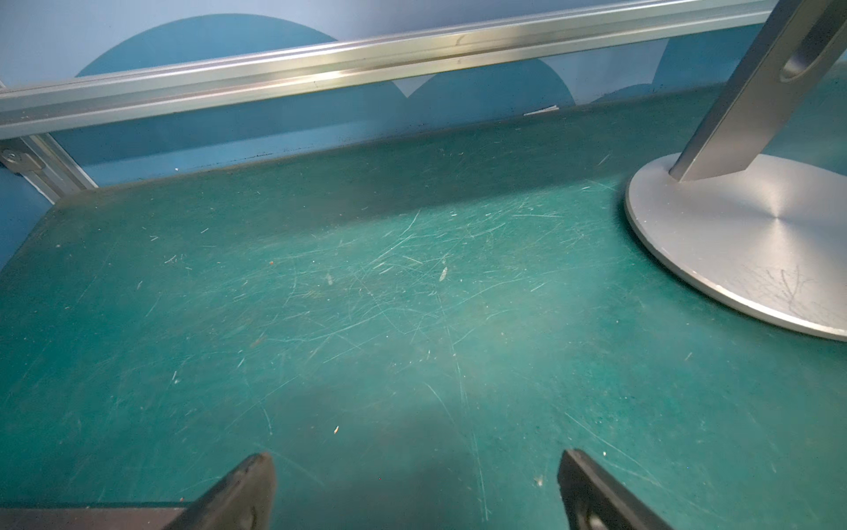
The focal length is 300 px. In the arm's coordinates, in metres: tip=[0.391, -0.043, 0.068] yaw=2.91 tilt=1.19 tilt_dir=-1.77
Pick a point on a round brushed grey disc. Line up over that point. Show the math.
Round brushed grey disc: pixel (748, 232)
Going straight down, the gripper lands at: (426, 484)
Gap right in the picture ≈ 0.231 m
Gap up in the picture ≈ 0.139 m
Picture right, in the arm's axes = (cos(yaw), sin(yaw)) = (cos(2.91), sin(2.91)) = (-0.973, 0.230)
Picture up, in the arm's axes = (-sin(yaw), cos(yaw)) = (-0.230, -0.973)
Move = gap right × picture right + gap up × picture up = 0.231 × (-0.973, 0.230) + 0.139 × (-0.230, -0.973) = (-0.257, -0.082) m
Target = tip + move = (0.391, -0.043) + (-0.257, -0.082) = (0.134, -0.125) m
Distance to move = √((-0.257)² + (-0.082)²) = 0.270 m
Lined up before the move (within 0.02 m)? 0.270 ≥ 0.02, so no
